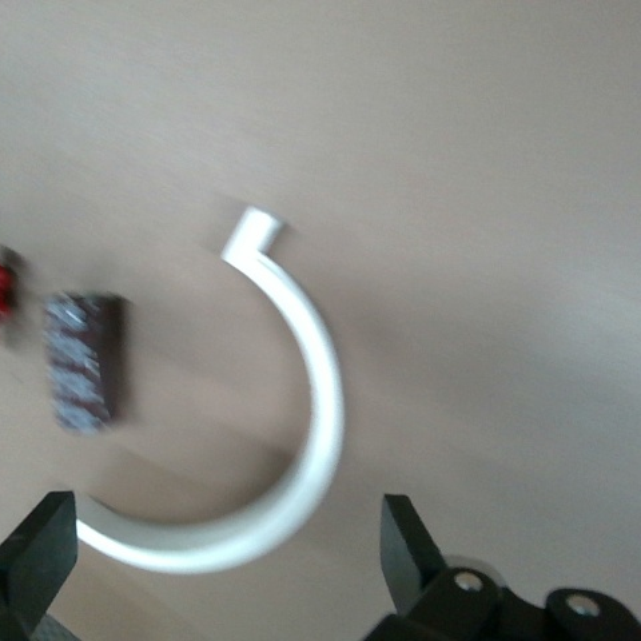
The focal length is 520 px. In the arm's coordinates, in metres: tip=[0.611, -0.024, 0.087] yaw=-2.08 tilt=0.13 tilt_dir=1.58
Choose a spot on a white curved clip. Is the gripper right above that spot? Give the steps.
White curved clip: at (222, 544)
Spot straight below the gripper: (260, 424)
Offset right in the image ≈ -0.018 m
Offset up in the image ≈ -0.056 m
Image right, in the arm's axes = (cos(yaw), sin(yaw)) = (cos(-2.08), sin(-2.08)) = (-0.487, -0.873)
Image up, in the arm's axes = (-sin(yaw), cos(yaw)) = (0.873, -0.487)
Move = offset right × image right + offset up × image up = -0.018 × (-0.487, -0.873) + (-0.056) × (0.873, -0.487) = (-0.040, 0.043) m
Target = tip + move = (0.611, -0.024) + (-0.040, 0.043) = (0.571, 0.019) m
Distance to move = √((-0.040)² + 0.043²) = 0.059 m
Lined up (within 0.02 m)? 0.059 ≥ 0.02, so no
